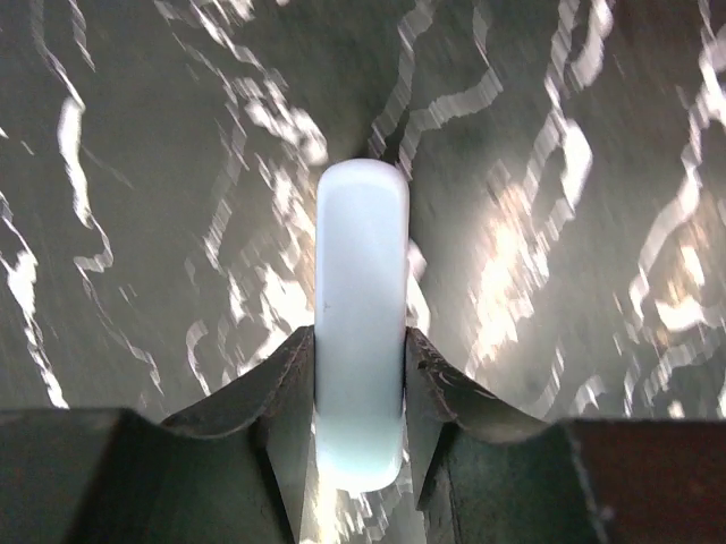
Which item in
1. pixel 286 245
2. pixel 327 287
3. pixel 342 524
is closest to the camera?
pixel 327 287

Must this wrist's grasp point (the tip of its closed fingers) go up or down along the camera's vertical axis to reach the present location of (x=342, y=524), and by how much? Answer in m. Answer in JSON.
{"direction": "down", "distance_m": 0.111}

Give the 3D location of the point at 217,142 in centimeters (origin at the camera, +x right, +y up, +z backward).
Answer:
(-5.8, 5.3, -17.4)

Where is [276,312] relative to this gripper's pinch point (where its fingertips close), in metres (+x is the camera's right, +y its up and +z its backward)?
(-0.037, 0.003, -0.045)

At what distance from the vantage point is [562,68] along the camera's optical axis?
6.07 inches

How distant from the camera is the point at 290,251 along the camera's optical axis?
0.607 feet

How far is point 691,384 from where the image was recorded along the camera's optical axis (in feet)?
0.613

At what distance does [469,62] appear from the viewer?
15.6cm

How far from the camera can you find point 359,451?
0.138m

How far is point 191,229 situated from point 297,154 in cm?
5.6

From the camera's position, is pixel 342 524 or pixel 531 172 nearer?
pixel 531 172

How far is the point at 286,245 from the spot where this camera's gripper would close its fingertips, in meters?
0.057

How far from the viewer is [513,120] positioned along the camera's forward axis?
0.161m

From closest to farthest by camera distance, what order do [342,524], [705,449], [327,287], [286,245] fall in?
[705,449]
[327,287]
[286,245]
[342,524]

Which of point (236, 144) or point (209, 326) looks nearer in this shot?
point (236, 144)

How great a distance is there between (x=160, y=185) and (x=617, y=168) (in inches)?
7.05

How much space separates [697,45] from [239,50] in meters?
0.159

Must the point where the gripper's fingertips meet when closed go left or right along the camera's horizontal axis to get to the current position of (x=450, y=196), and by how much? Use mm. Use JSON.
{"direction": "right", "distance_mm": 35}

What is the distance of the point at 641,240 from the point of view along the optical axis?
170 millimetres

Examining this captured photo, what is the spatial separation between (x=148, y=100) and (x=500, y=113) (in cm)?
13.5

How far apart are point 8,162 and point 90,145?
39 millimetres

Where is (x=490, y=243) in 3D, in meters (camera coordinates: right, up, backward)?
(0.050, 0.013, -0.176)

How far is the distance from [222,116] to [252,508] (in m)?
0.149

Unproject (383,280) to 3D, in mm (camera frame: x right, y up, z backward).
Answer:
(6, -1, -131)

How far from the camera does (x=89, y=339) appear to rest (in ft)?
0.684

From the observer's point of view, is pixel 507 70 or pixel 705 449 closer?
pixel 705 449

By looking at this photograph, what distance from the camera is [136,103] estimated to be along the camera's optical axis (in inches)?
6.76
